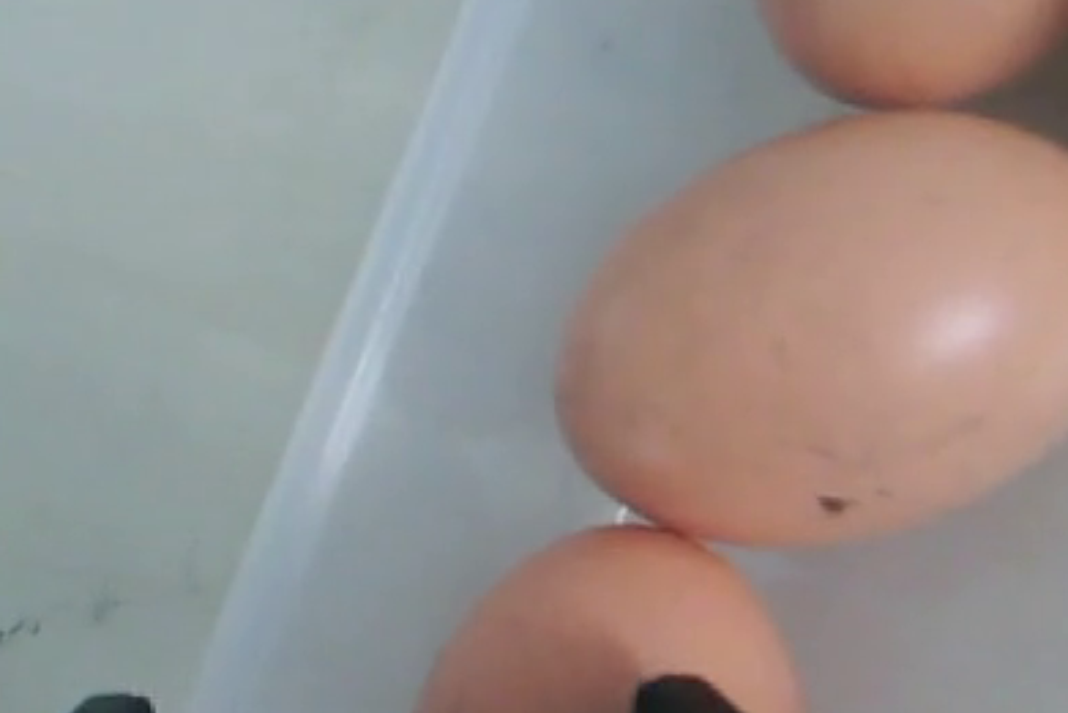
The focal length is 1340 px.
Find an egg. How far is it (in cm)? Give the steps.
Pixel: (875, 312)
Opposite edges: (776, 139), (920, 517)
Span in the image = √((920 − 776)² + (517 − 139)²) = 404 px
Real span ≈ 3.9 cm
Depth = focal length × real span ÷ span in the image = 1340 × 3.9 ÷ 404 = 12.9 cm
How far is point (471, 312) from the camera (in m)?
0.204
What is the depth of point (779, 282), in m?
0.122
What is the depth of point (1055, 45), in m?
0.130
